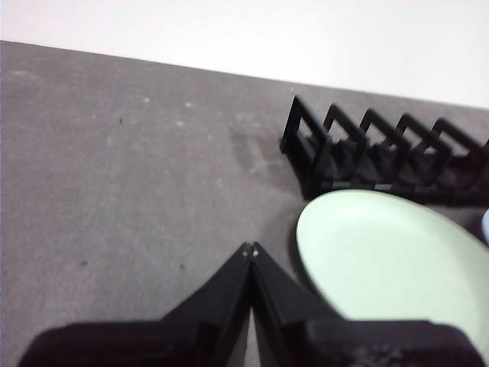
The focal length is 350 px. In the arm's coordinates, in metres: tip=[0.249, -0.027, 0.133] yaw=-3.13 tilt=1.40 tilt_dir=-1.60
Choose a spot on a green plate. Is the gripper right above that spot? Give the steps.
Green plate: at (397, 256)
Where the gripper would land: below the picture
Offset right in the picture ~ 0.172 m
Offset up in the picture ~ 0.158 m
Picture right, in the arm's axes = (cos(yaw), sin(yaw)) = (cos(-3.13), sin(-3.13)) = (-1.000, -0.012)
Picture up, in the arm's axes = (-sin(yaw), cos(yaw)) = (0.012, -1.000)
Move = offset right * picture right + offset up * picture up = 0.172 * (-1.000, -0.012) + 0.158 * (0.012, -1.000) = (-0.170, -0.160) m
New position = tip + move = (0.249, -0.027) + (-0.170, -0.160) = (0.079, -0.187) m
Distance to move = sqrt((-0.170)**2 + (-0.160)**2) = 0.233 m
Lined up (within 0.02 m)? 0.233 >= 0.02, so no
